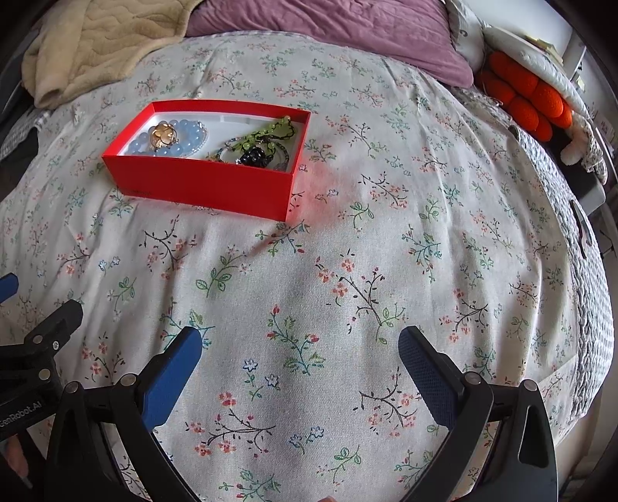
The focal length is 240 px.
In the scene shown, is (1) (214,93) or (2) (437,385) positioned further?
(1) (214,93)

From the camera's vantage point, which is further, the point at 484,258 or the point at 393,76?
the point at 393,76

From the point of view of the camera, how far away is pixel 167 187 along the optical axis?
199mm

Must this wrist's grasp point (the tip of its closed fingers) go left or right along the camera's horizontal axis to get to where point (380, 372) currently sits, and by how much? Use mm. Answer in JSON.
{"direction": "right", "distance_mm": 64}

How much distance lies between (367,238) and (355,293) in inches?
2.23

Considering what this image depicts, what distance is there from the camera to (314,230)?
220mm

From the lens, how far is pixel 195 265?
197mm

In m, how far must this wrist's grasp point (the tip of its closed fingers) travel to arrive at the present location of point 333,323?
0.068

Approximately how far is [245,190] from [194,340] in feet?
0.452

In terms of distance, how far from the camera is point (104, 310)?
16.6 cm

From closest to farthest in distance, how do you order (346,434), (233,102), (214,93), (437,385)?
(437,385)
(346,434)
(233,102)
(214,93)

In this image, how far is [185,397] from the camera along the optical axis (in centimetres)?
14.9

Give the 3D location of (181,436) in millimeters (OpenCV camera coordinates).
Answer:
(-96, 140, 132)

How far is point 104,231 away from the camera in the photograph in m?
0.191

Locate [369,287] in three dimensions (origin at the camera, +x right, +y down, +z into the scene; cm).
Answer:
(6.0, 2.3, 20.8)

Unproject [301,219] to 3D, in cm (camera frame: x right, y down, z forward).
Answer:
(-0.1, -4.1, 23.0)

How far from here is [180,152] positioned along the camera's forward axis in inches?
7.69

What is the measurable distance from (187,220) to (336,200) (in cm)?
15.3

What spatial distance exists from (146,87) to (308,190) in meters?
0.422

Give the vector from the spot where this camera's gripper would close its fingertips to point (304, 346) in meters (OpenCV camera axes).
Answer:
(0.000, 0.032, 0.052)

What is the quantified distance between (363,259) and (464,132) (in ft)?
1.307

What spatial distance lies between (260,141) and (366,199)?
130 mm

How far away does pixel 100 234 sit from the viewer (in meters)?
0.188

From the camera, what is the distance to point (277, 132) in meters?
0.224

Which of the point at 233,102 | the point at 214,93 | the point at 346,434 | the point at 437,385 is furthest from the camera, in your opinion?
the point at 214,93

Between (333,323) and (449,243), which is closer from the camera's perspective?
(333,323)

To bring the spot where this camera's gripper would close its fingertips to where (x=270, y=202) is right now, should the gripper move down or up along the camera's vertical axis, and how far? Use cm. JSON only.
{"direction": "up", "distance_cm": 8.9}
